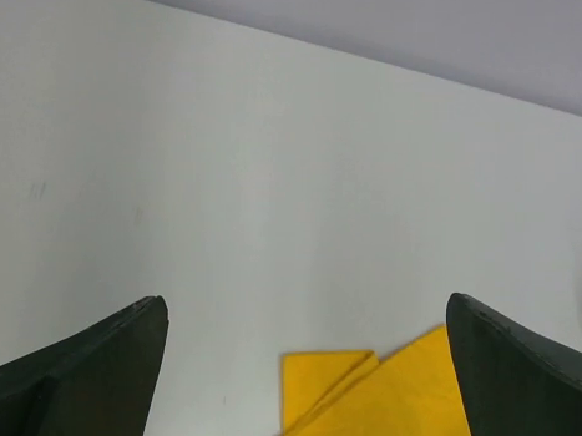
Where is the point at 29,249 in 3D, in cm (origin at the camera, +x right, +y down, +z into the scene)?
(-23.7, 2.9, 44.2)

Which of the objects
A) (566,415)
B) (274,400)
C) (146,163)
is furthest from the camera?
(146,163)

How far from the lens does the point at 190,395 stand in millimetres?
446

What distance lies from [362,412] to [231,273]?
19.4 centimetres

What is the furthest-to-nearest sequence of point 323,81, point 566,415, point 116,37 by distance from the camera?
point 323,81 → point 116,37 → point 566,415

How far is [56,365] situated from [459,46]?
2.160 ft

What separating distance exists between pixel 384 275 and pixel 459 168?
19.7cm

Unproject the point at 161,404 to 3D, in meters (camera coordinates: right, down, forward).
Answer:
(-0.118, 0.169, 0.436)

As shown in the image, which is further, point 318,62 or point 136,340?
point 318,62

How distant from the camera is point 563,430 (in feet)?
0.256

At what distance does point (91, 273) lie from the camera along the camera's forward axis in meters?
0.452

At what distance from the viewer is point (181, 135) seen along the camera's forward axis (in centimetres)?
52.9

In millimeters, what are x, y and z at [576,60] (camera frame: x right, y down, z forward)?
(387, -214, 656)

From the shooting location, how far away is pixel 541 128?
0.727 metres

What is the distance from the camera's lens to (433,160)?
0.634 metres

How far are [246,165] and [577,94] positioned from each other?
0.530 metres

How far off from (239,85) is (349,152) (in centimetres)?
15.1

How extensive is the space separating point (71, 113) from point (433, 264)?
432mm

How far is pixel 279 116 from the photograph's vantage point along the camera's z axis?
0.578 metres

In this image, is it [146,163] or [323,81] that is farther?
[323,81]

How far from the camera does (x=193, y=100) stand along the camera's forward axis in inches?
21.57

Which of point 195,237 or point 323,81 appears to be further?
point 323,81

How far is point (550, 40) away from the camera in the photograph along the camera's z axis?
621 mm
